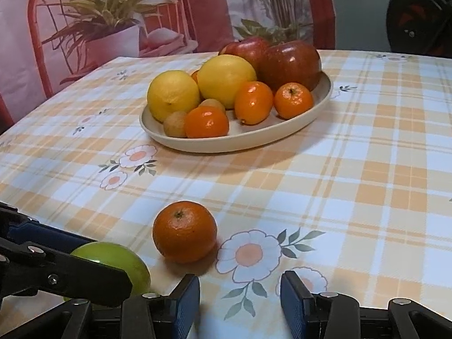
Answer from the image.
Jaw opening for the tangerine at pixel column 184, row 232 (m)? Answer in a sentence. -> In reality, the tangerine at pixel column 184, row 232 is 0.038m wide.
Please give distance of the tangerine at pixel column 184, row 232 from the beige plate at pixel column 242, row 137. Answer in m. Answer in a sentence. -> From the tangerine at pixel column 184, row 232 to the beige plate at pixel column 242, row 137 it is 0.100m.
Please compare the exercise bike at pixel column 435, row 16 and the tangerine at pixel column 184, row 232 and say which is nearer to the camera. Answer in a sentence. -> Of the exercise bike at pixel column 435, row 16 and the tangerine at pixel column 184, row 232, the camera is closer to the tangerine.
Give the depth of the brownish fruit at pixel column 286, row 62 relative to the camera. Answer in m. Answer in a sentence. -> The distance between the lens and the brownish fruit at pixel column 286, row 62 is 0.295m.
